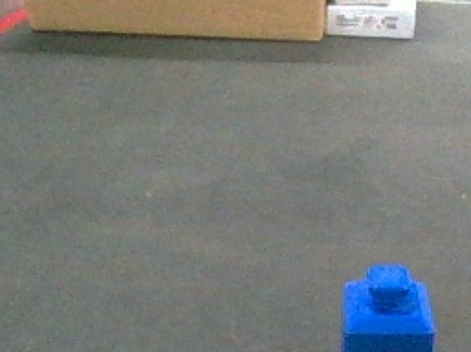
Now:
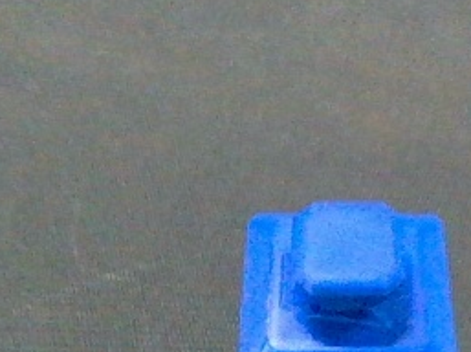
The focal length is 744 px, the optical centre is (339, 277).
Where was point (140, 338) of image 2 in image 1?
out of view
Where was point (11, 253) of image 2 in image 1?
[200, 337]
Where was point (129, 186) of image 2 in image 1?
[259, 310]
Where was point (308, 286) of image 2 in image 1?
[375, 289]
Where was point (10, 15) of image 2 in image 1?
[180, 235]
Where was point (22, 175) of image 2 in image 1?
[200, 305]
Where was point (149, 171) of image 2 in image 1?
[269, 304]
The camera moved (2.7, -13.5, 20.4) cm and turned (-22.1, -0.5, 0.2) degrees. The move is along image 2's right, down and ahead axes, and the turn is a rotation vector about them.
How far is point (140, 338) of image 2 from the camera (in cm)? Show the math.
Same point in image 1: out of view, so can't triangulate
Depth ≈ 23.3 cm
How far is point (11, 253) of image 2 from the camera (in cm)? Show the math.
Same point in image 1: (200, 337)
Lens distortion: small
Corrected for the turn = (200, 337) rotated by (22.1, 0.5, -0.2) degrees = (200, 43)
Disparity in y = 43 - 253 = -210 px
Pixels from centre = 43 - 277 = -234 px
Depth = (focal length × move down - pixels from centre × move ahead) / disparity = (744 × (-13.5) - (-234) × 20.4) / (-210) = (-10044 - (-4773.6)) / (-210) = -5270.4 / (-210) = 25.1 cm
